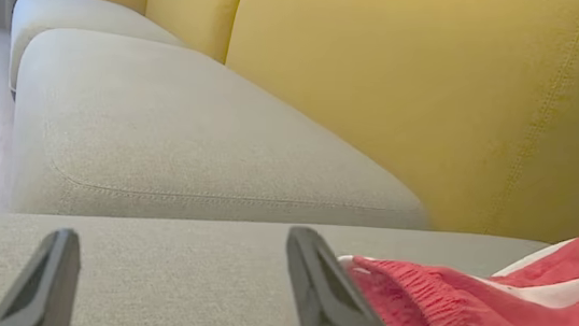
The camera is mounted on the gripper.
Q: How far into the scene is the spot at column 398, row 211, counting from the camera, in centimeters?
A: 77.3 cm
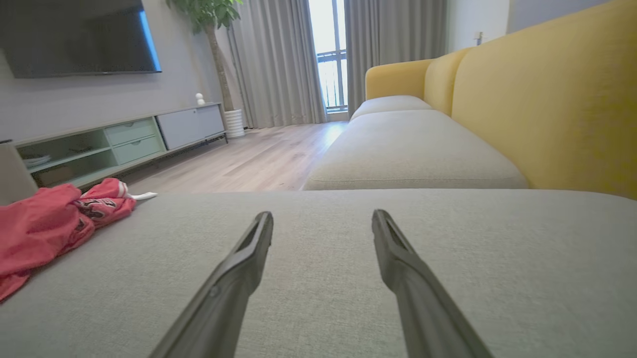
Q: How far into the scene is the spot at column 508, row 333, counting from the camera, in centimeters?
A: 18.4 cm
